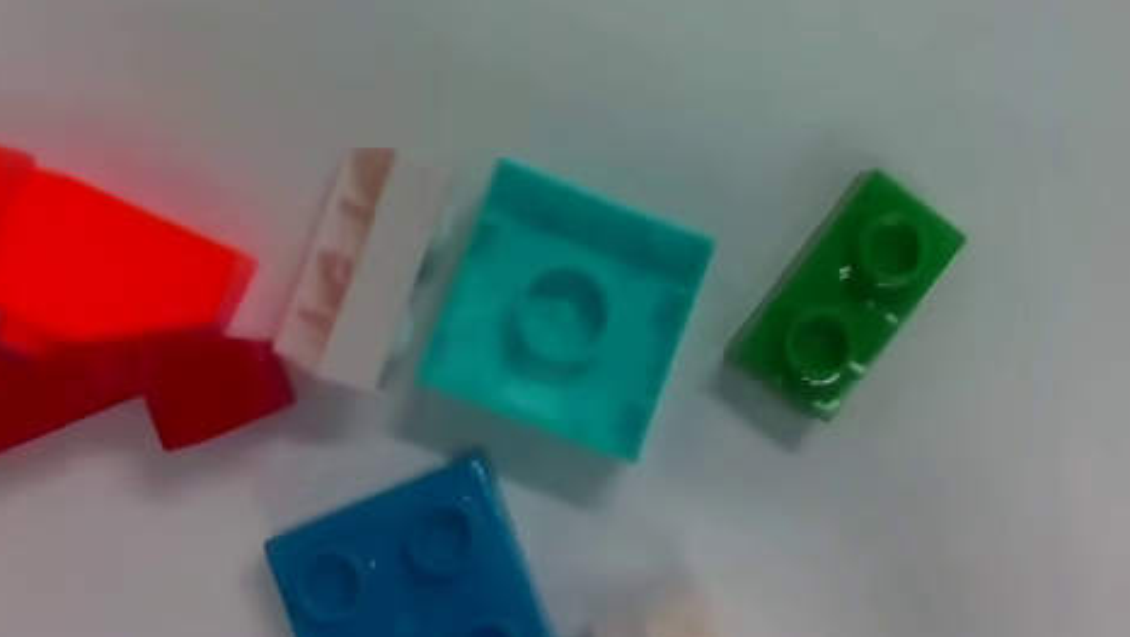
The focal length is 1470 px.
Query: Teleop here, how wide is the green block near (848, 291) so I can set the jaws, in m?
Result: approximately 0.016 m
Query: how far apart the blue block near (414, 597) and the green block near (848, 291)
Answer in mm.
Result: approximately 70 mm
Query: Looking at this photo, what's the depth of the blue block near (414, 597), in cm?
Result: approximately 19.4 cm
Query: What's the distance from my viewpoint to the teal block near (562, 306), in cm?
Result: approximately 19.9 cm
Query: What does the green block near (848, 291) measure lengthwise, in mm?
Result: approximately 33 mm
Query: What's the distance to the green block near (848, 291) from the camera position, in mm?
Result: approximately 198 mm
